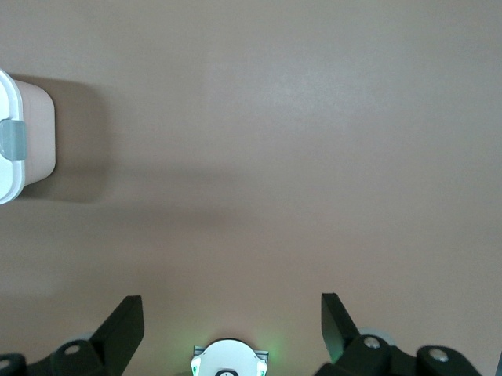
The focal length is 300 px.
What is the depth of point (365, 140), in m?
0.643
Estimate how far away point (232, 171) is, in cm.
65.8
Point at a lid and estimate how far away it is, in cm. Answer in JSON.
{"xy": [12, 127], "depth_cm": 48.8}
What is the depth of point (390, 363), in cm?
9.7
